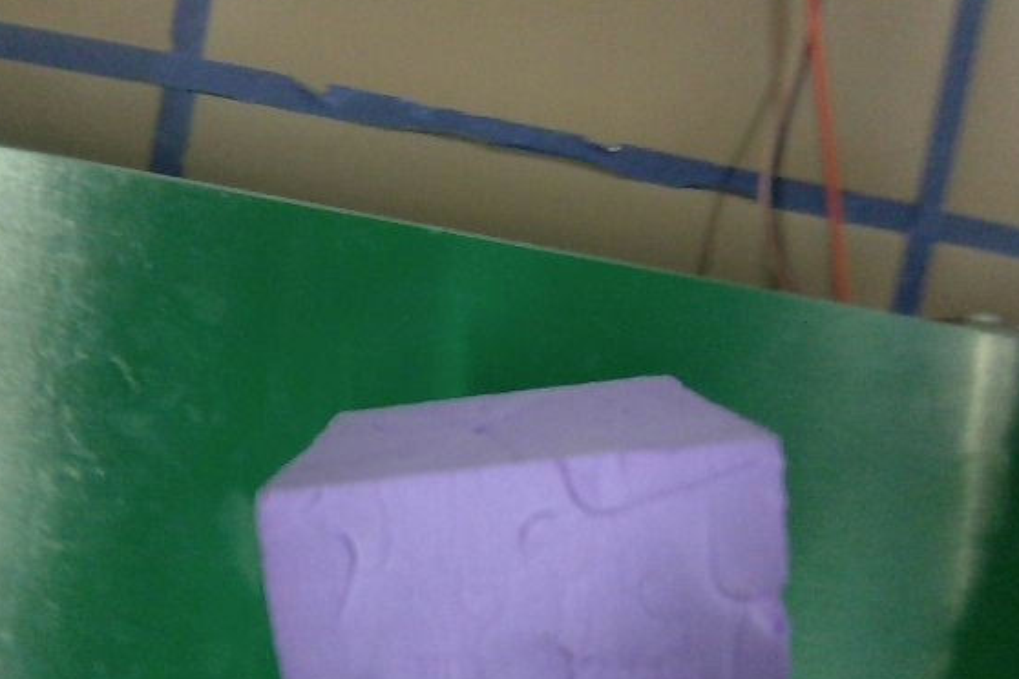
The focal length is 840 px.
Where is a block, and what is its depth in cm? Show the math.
Pixel: (539, 617)
Edges: (271, 620), (786, 620)
Size in pixels = 786 - 271 = 515 px
Actual size ≈ 6.2 cm
Distance = focal length × actual size / size in pixels = 840 × 6.2 / 515 = 10.1 cm
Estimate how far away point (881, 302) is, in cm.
27.6
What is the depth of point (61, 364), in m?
0.186
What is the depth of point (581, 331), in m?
0.197
